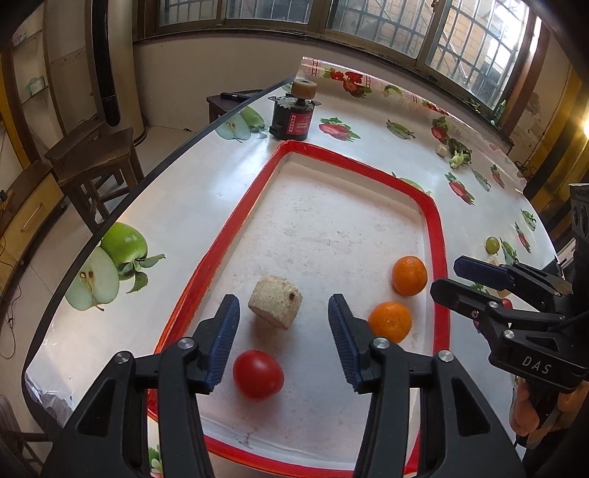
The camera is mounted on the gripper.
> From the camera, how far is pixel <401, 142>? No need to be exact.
39 centimeters
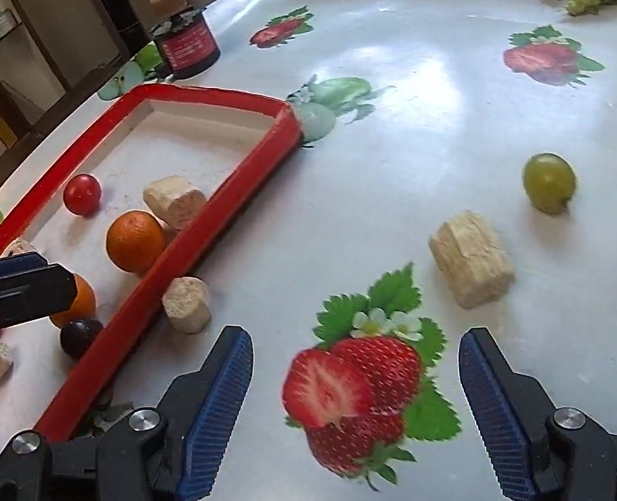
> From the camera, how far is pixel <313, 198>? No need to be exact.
24 centimeters
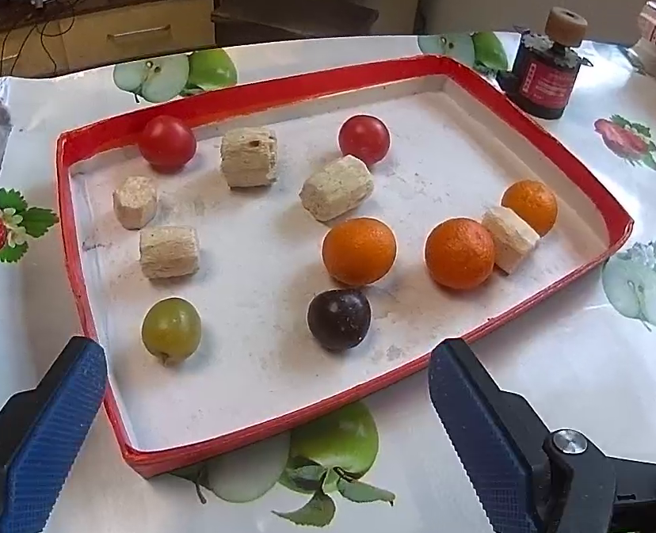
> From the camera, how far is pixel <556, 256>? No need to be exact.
27 centimeters
